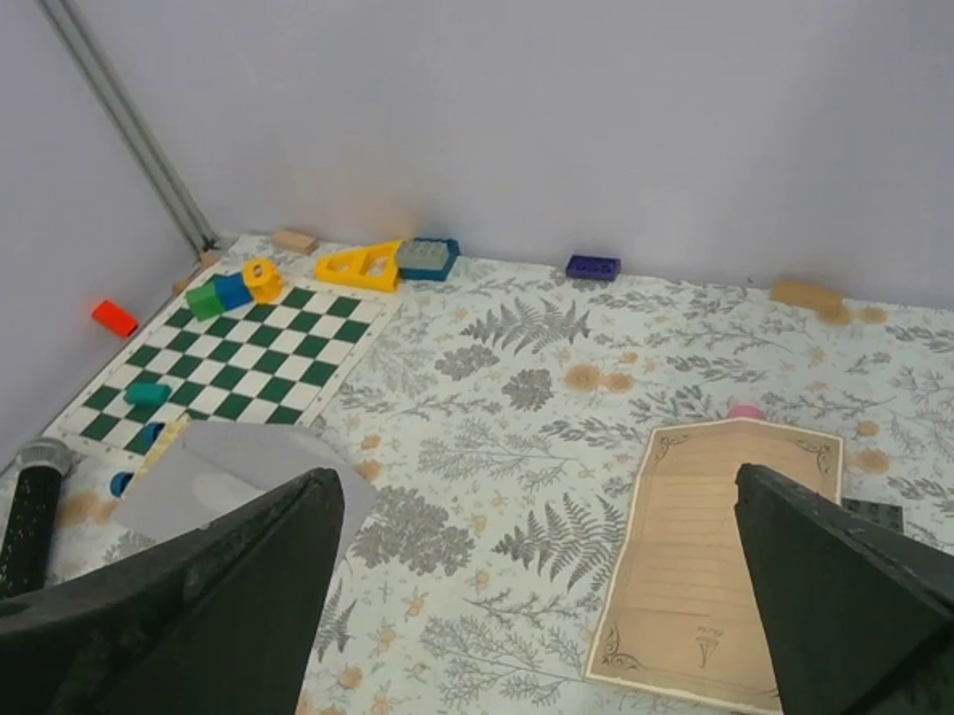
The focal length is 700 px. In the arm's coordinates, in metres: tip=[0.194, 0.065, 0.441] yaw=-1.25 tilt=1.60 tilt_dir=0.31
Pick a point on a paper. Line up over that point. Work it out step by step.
Paper: at (679, 648)
Spot straight below the gripper: below the image
Error right in the image ≈ 0.042 m
Error up in the image ≈ 0.125 m
Image right, in the arm's axes = (cos(yaw), sin(yaw)) = (cos(-1.25), sin(-1.25)) = (0.315, -0.949)
Image up, in the arm's axes = (-sin(yaw), cos(yaw)) = (0.949, 0.315)
Move = error right × image right + error up × image up = 0.042 × (0.315, -0.949) + 0.125 × (0.949, 0.315) = (0.132, 0.000) m
Goal = tip + move = (0.194, 0.065) + (0.132, 0.000) = (0.326, 0.065) m
Distance to move = √(0.132² + 0.000²) = 0.132 m
Lined up before the move (within 0.02 m)? 0.132 ≥ 0.02, so no
